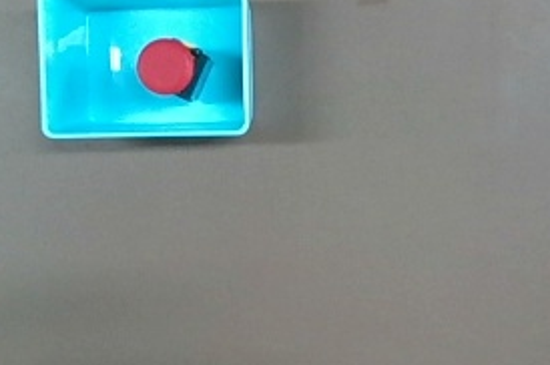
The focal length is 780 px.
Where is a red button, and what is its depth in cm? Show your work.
Pixel: (165, 65)
Edges: (137, 66), (195, 66)
Size in pixels = 195 - 137 = 58 px
Actual size ≈ 3.9 cm
Distance = focal length * actual size / size in pixels = 780 * 3.9 / 58 = 52.4 cm
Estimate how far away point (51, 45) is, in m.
0.541
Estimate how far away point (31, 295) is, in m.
0.610
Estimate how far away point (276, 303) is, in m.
0.613
